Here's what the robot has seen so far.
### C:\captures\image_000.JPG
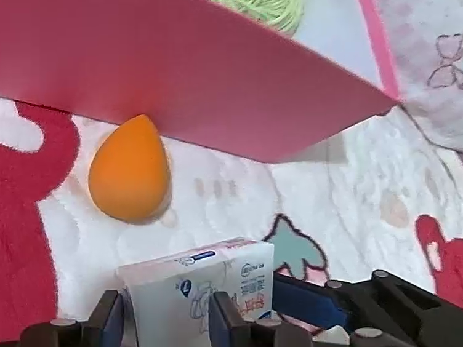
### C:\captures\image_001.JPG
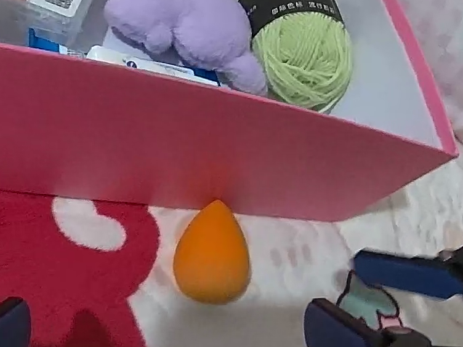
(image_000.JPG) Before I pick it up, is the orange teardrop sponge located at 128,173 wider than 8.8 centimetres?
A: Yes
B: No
B
